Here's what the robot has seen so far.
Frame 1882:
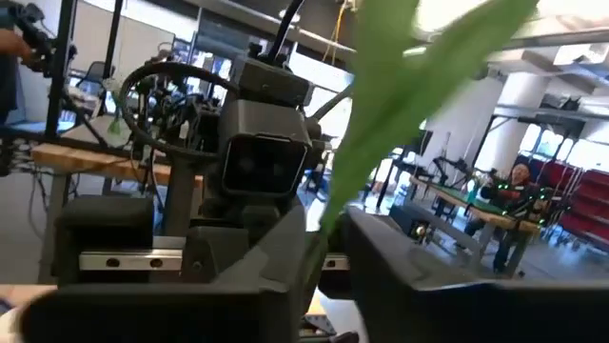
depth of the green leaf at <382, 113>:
0.09 m
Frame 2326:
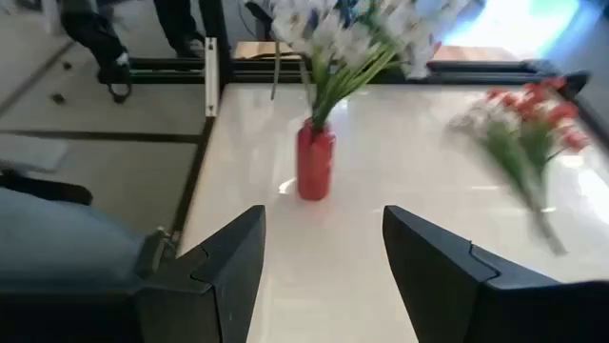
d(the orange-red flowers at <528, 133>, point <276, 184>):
0.46 m
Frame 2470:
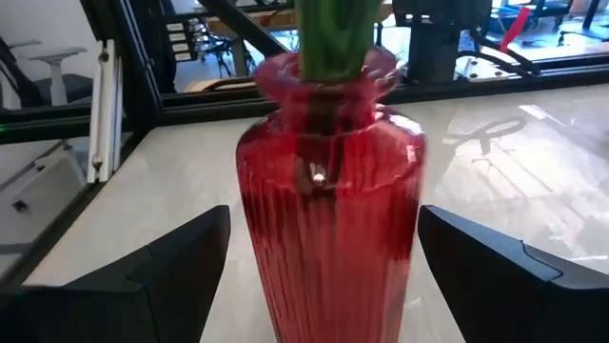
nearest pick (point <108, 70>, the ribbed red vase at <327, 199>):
The ribbed red vase at <327, 199>
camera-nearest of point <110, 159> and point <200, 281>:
Point <200, 281>
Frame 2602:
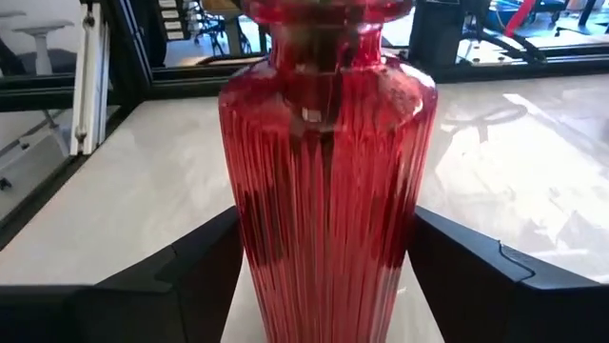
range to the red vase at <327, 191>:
0.07 m
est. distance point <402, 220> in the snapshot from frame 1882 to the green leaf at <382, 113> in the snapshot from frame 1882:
3.58 m
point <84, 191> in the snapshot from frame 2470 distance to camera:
0.27 m
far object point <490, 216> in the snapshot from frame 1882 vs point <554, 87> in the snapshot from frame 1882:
Point <554, 87> in the snapshot from frame 1882
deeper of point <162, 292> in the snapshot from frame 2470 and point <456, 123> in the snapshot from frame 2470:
Point <456, 123> in the snapshot from frame 2470
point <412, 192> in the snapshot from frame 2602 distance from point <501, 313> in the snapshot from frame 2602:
0.03 m
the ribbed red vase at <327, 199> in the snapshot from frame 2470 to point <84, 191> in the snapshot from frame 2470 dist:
0.29 m
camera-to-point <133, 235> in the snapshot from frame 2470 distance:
0.22 m
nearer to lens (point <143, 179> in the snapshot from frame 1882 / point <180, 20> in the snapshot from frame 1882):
Point <143, 179> in the snapshot from frame 1882
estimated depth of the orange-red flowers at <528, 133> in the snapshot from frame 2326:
0.55 m
